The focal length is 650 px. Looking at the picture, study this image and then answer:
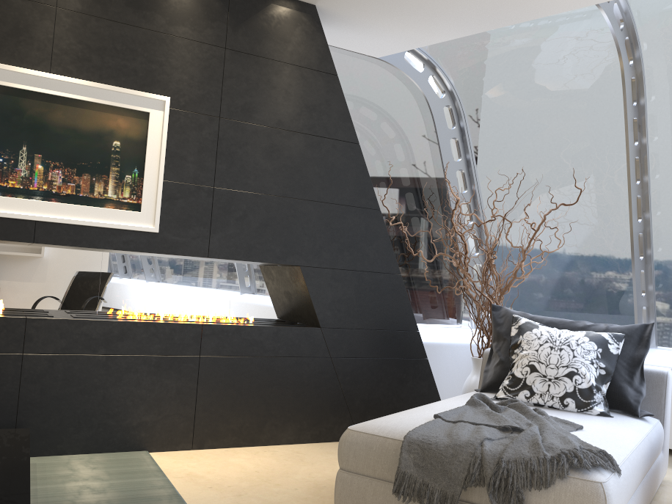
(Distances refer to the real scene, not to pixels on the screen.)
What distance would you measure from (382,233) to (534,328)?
1244 millimetres

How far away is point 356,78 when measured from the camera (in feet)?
18.2

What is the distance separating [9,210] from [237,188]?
128 centimetres

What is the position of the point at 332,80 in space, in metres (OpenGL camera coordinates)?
(-0.02, 1.16, -4.39)

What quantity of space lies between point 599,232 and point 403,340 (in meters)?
2.02

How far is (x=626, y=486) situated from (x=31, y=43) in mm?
3614

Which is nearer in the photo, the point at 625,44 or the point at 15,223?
the point at 15,223

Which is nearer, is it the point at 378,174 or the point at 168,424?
the point at 168,424

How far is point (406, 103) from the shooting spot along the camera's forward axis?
19.0ft

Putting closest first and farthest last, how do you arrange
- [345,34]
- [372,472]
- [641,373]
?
1. [372,472]
2. [641,373]
3. [345,34]

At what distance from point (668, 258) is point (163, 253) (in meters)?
3.80

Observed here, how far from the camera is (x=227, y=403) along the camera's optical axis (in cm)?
403

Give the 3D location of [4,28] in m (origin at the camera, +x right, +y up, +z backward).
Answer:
(-1.76, 1.19, -3.48)

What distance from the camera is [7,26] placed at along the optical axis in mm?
3483

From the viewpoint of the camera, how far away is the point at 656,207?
503cm

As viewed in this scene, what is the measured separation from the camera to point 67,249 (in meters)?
3.96

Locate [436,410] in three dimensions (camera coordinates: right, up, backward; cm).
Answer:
(51, -81, -331)

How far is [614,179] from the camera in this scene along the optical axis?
5201 millimetres

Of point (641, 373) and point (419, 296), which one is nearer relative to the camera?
point (641, 373)

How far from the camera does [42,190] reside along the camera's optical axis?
355cm

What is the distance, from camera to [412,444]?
2.69 m

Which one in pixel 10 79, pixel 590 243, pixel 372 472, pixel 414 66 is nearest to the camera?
pixel 372 472

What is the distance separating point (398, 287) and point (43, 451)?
2443 mm
